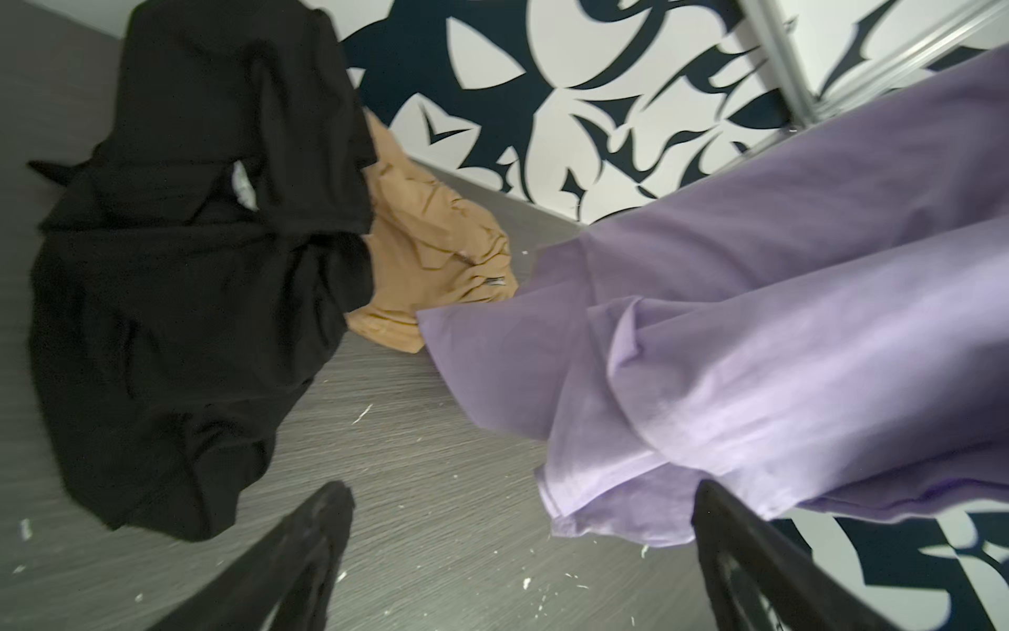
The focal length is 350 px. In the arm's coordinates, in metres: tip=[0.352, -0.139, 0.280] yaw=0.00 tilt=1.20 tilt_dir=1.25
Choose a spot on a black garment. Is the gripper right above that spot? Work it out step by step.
Black garment: at (194, 296)
Spot straight below the gripper: (284, 550)
Gap right in the picture ≈ -0.107 m
Gap up in the picture ≈ 0.115 m
Picture right, in the arm's axes = (cos(yaw), sin(yaw)) = (cos(0.00), sin(0.00)) = (1.000, 0.000)
Picture up, in the arm's axes = (-sin(yaw), cos(yaw)) = (0.000, 1.000)
Move = gap right × picture right + gap up × picture up = -0.107 × (1.000, 0.000) + 0.115 × (0.000, 1.000) = (-0.107, 0.115) m
Target = tip + move = (0.352, -0.139) + (-0.107, 0.115) = (0.245, -0.024) m
Distance to move = √((-0.107)² + 0.115²) = 0.157 m
Lined up (within 0.02 m)? 0.157 ≥ 0.02, so no
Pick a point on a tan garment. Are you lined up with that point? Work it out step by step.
Tan garment: at (436, 242)
Spot straight below the gripper: (284, 550)
Gap right in the picture ≈ 0.066 m
Gap up in the picture ≈ 0.311 m
Picture right, in the arm's axes = (cos(yaw), sin(yaw)) = (cos(0.00), sin(0.00)) = (1.000, 0.000)
Picture up, in the arm's axes = (-sin(yaw), cos(yaw)) = (0.000, 1.000)
Move = gap right × picture right + gap up × picture up = 0.066 × (1.000, 0.000) + 0.311 × (0.000, 1.000) = (0.066, 0.311) m
Target = tip + move = (0.352, -0.139) + (0.066, 0.311) = (0.418, 0.172) m
Distance to move = √(0.066² + 0.311²) = 0.318 m
Lined up (within 0.02 m)? 0.318 ≥ 0.02, so no
